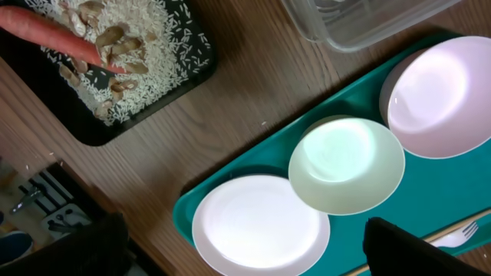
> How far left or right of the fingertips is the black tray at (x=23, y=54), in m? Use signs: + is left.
+0.246
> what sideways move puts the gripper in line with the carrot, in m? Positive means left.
+0.210
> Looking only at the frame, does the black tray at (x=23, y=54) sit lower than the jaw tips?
no
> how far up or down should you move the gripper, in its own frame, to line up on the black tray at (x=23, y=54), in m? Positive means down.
-0.036
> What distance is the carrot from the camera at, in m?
0.251
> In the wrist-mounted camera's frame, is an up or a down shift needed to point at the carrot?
up
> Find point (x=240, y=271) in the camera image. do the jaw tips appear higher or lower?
higher
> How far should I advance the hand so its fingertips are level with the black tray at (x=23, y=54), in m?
0.214
